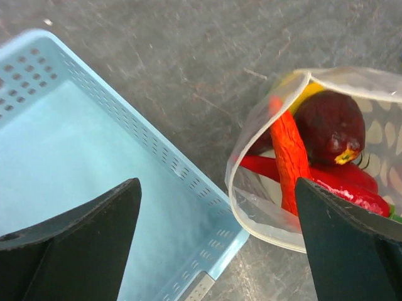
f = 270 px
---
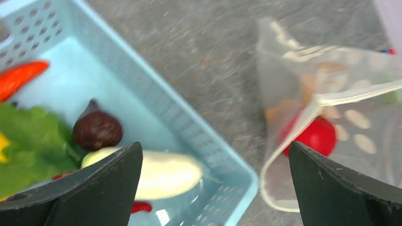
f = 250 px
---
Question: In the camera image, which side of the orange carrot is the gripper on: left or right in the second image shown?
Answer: right

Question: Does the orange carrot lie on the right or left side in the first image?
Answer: right

